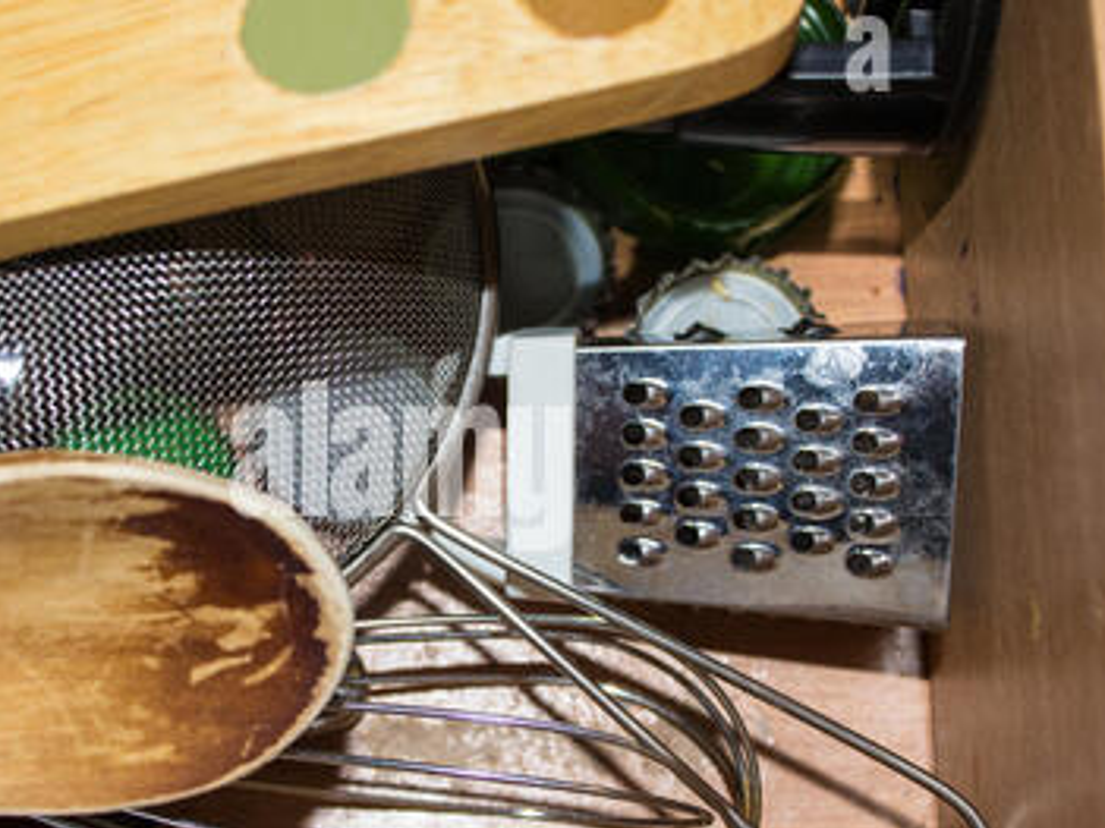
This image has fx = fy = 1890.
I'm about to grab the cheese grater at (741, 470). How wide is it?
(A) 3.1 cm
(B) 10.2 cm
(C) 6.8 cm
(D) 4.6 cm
D
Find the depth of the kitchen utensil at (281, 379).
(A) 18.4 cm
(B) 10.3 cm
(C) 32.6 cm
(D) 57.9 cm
C
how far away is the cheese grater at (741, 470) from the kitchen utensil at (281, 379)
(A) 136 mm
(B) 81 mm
B
